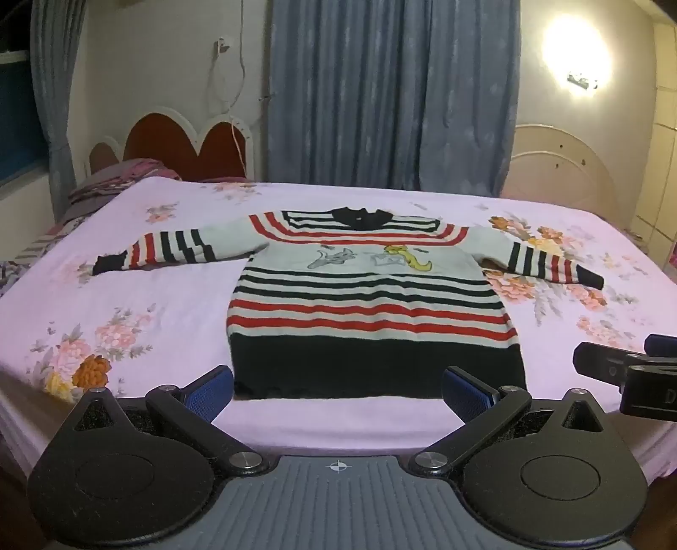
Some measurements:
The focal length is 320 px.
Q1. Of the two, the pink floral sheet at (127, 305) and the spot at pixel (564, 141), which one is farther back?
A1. spot at pixel (564, 141)

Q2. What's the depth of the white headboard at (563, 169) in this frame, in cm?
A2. 184

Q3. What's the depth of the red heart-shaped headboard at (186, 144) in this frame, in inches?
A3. 71

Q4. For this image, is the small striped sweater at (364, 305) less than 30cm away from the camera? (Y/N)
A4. N

